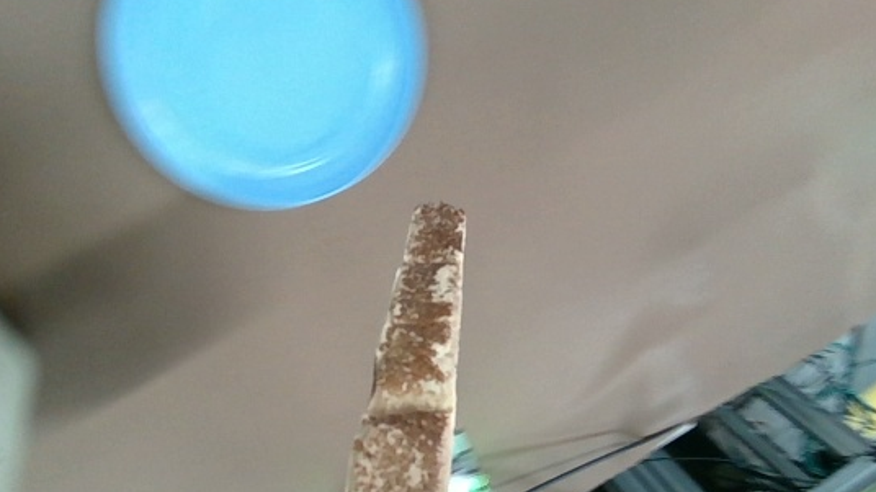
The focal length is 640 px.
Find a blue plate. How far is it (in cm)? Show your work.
Position in the image: (265, 46)
Endpoints: (100, 66), (424, 66)
Span in the image = 424 − 100 = 324 px
True span ≈ 21.3 cm
Depth = focal length × true span ÷ span in the image = 640 × 21.3 ÷ 324 = 42.1 cm
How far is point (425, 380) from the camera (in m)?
0.14
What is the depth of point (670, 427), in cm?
89.4
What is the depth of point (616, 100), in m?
0.57
